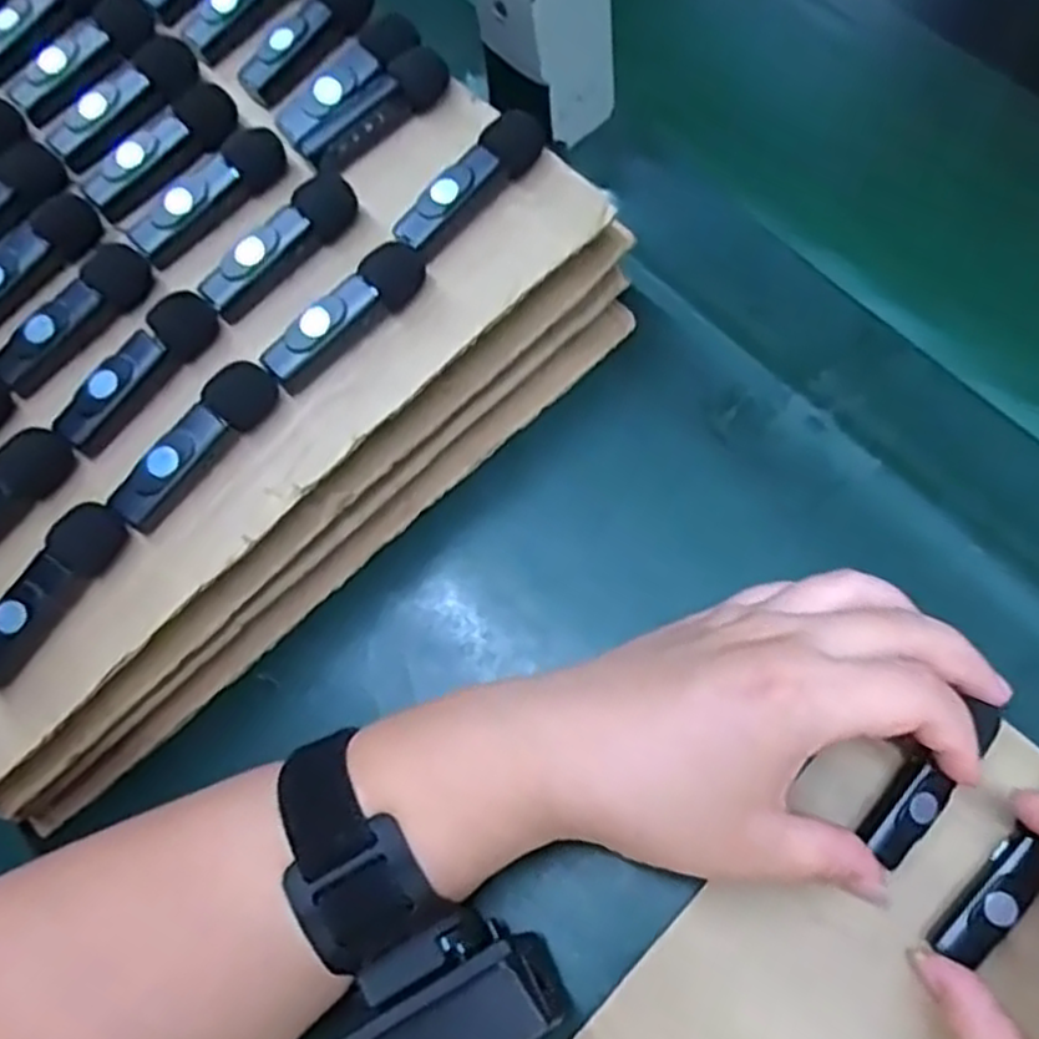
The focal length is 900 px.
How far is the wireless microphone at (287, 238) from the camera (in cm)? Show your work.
Opposite edges: (210, 303), (349, 185)
Actual span across the line of sight ≈ 6.4 cm
Apparent span = √((349 - 210)² + (303 - 185)²) = 182 px
Depth = focal length · actual span / apparent span = 900 · 6.4 / 182 = 31.6 cm
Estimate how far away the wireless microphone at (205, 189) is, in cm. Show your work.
Opposite edges: (137, 248), (279, 140)
Actual span across the line of sight ≈ 6.5 cm
Apparent span = √((279 - 137)² + (248 - 140)²) = 178 px
Depth = focal length · actual span / apparent span = 900 · 6.5 / 178 = 32.9 cm
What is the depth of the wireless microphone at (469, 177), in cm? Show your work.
Opposite edges: (409, 245), (536, 120)
Actual span across the line of sight ≈ 6.4 cm
Apparent span = √((536 - 409)² + (245 - 120)²) = 178 px
Depth = focal length · actual span / apparent span = 900 · 6.4 / 178 = 32.4 cm
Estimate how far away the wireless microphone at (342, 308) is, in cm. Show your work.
Opposite edges: (273, 376), (417, 255)
Actual span across the line of sight ≈ 6.4 cm
Apparent span = √((417 - 273)² + (376 - 255)²) = 188 px
Depth = focal length · actual span / apparent span = 900 · 6.4 / 188 = 30.6 cm
